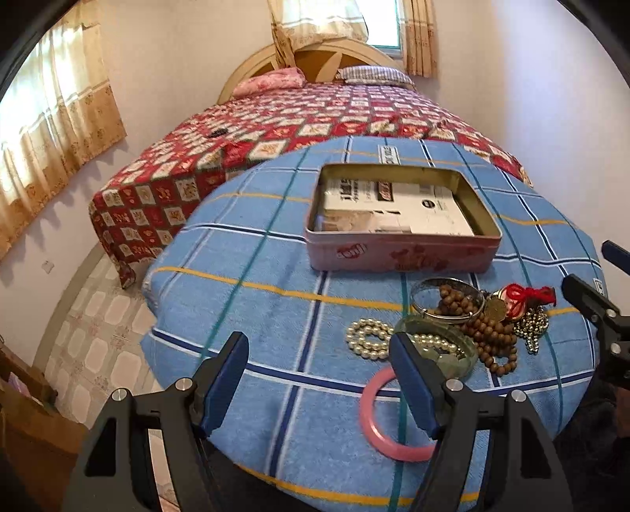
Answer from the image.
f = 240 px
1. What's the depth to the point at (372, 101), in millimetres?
I'd estimate 895 millimetres.
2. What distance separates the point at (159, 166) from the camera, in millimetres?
Roughly 608 millimetres from the viewpoint.
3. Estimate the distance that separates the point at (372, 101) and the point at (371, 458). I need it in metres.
approx 1.210 metres
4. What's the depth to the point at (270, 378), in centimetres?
The point at (270, 378) sits about 15.8 centimetres away.
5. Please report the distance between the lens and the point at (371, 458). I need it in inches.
Depth: 4.4 inches.
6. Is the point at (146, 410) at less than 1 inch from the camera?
No
